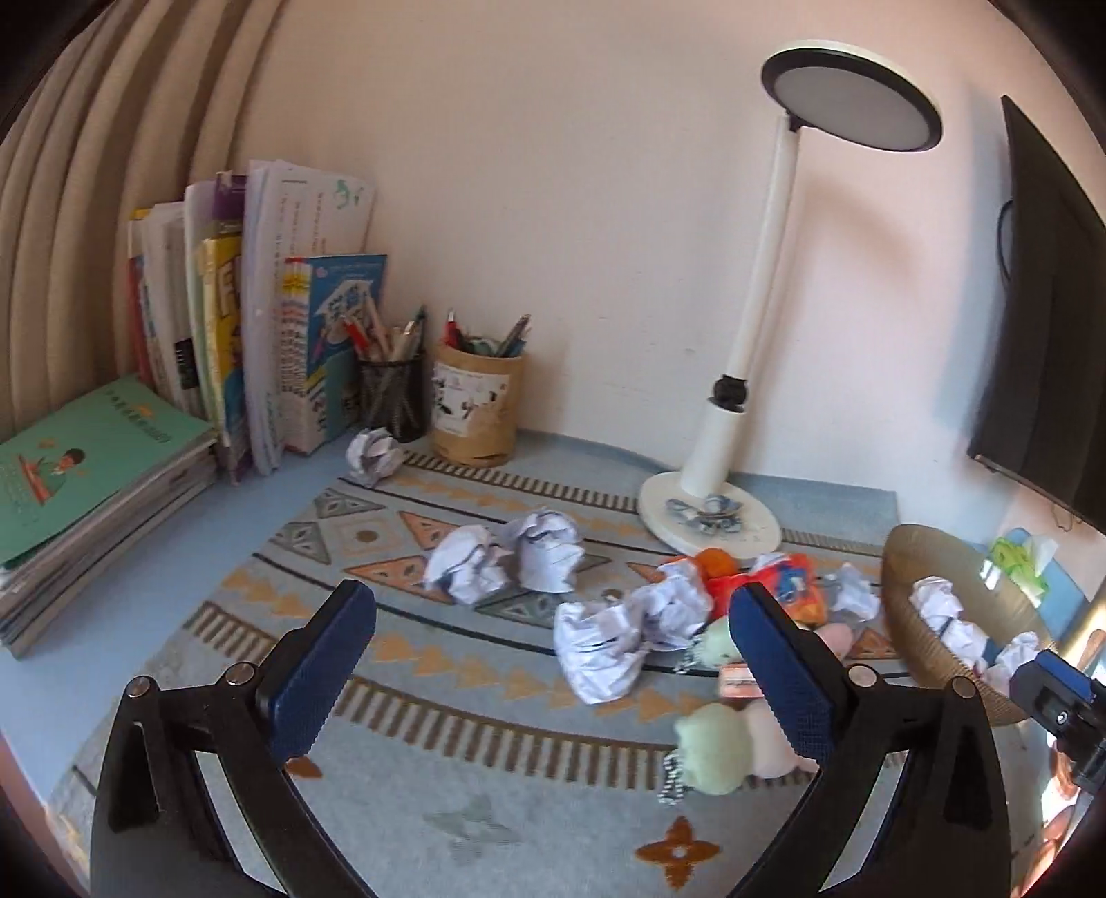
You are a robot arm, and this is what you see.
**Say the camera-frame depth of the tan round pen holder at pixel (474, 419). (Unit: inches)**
16.8 inches

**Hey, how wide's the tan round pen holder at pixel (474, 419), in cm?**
9.0 centimetres

